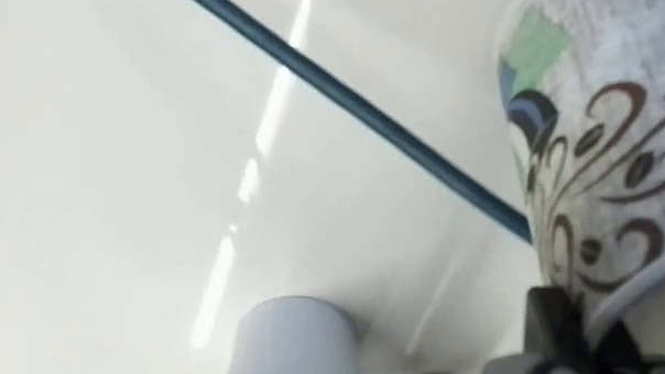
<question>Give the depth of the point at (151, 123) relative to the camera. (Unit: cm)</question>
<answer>41.7 centimetres</answer>
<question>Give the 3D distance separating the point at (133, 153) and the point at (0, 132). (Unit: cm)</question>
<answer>6.3 centimetres</answer>
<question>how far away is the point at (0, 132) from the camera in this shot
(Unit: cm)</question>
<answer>42.0 centimetres</answer>
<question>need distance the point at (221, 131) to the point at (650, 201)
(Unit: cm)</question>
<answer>30.3 centimetres</answer>
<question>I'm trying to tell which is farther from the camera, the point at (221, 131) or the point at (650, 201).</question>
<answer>The point at (221, 131)</answer>
